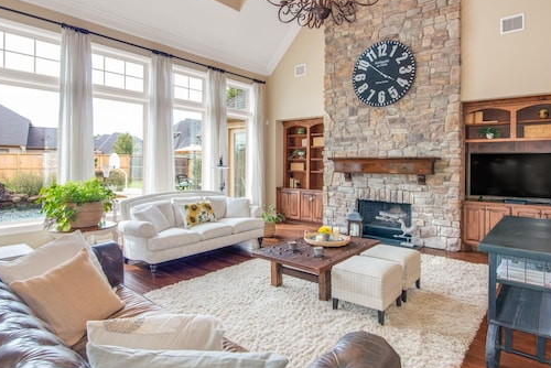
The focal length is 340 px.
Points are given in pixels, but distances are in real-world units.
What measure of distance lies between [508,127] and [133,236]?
5.65 metres

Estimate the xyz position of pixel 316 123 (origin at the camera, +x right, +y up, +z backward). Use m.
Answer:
(0.92, 1.34, -7.47)

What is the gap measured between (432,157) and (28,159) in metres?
5.81

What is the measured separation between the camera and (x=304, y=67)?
23.8 ft

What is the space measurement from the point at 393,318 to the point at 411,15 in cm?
484

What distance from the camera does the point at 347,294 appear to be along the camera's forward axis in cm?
309

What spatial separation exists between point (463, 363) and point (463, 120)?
406 cm

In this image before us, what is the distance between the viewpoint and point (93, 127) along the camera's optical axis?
4.84 metres

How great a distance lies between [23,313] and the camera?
60.4 inches

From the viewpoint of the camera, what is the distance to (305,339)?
269 centimetres

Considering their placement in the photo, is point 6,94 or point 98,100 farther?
point 98,100

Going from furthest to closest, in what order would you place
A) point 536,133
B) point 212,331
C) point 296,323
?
point 536,133, point 296,323, point 212,331

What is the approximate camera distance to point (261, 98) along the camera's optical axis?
7700mm

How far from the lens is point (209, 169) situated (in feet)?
21.9

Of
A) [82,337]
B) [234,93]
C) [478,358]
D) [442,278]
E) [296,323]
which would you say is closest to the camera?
[82,337]

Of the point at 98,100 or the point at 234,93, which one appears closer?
the point at 98,100

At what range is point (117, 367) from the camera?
0.98m

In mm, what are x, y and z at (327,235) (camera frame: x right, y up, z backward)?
(595, -571, -3870)

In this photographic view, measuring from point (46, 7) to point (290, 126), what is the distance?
4.99 metres

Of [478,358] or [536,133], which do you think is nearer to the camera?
[478,358]

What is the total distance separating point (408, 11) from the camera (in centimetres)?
550

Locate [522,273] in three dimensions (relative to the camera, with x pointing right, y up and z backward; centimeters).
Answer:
(157, -57, -216)

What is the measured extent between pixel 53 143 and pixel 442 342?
513cm
